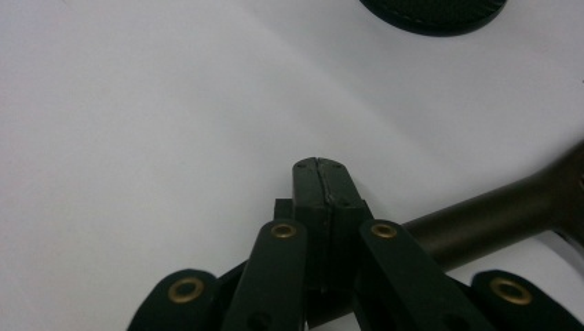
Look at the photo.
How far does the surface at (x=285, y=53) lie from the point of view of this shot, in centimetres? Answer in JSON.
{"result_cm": 13.7}

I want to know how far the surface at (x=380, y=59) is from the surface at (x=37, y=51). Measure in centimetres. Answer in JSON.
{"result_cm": 15.4}

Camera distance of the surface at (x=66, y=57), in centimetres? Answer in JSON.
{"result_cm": 13.2}

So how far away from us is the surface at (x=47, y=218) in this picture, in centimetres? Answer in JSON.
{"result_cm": 10.9}

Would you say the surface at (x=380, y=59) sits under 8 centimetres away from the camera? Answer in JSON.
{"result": false}

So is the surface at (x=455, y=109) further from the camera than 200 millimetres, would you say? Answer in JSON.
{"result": false}

